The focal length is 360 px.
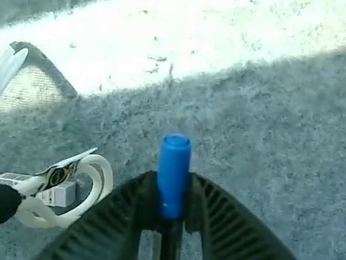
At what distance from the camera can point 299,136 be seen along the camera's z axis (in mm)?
244

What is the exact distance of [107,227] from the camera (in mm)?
99

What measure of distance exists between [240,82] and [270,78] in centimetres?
2.0

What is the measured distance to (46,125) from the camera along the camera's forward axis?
0.29m

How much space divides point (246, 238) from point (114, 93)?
0.20 metres

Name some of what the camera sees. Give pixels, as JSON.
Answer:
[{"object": "blue-capped pen", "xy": [174, 166]}]

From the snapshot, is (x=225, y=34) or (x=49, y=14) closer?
(x=225, y=34)

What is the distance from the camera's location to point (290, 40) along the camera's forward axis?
237mm

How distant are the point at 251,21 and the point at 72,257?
0.20 metres

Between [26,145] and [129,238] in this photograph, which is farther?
[26,145]

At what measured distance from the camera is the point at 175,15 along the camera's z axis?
0.25m

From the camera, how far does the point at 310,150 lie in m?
0.24

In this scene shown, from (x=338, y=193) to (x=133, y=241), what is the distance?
0.620 ft

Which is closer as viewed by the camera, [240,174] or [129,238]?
[129,238]

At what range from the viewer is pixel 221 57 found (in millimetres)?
250

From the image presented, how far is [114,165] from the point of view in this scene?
280 millimetres

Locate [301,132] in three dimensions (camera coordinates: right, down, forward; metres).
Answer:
(0.087, 0.001, 0.244)

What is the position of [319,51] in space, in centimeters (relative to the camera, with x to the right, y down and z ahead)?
(9.7, -5.2, 23.4)
